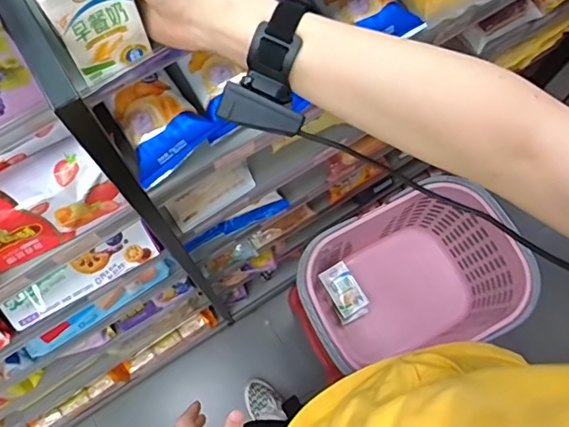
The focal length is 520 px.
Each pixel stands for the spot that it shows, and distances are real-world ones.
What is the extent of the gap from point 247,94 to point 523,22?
2.299 ft

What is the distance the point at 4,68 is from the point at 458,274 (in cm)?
105.6

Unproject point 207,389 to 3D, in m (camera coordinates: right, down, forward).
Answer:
(-0.265, 0.600, 1.756)

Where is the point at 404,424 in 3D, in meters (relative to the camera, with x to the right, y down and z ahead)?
(0.101, 0.178, 0.442)

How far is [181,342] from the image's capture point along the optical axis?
1.442 metres

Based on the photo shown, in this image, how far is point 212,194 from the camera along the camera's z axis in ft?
2.573

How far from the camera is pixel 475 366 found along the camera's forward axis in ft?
1.906

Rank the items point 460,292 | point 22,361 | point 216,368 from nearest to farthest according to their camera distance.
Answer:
point 22,361 → point 460,292 → point 216,368

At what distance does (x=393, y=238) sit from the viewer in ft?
3.976

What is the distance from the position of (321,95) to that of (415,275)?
88.4 cm

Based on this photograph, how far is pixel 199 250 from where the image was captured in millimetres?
956

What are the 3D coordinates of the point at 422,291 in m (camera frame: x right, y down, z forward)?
(0.316, 0.179, 1.199)

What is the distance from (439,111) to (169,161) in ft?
1.087

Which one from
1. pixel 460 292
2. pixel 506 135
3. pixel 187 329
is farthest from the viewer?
pixel 187 329

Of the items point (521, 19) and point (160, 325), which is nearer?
point (521, 19)

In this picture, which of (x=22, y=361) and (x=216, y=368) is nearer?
(x=22, y=361)

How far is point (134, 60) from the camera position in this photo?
17.80 inches

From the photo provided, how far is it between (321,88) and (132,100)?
0.892ft

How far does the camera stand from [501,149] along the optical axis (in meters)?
0.358

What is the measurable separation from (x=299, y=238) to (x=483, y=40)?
692mm

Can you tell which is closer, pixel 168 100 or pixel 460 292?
pixel 168 100

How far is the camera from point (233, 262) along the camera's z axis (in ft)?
3.653

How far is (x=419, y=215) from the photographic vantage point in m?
1.172
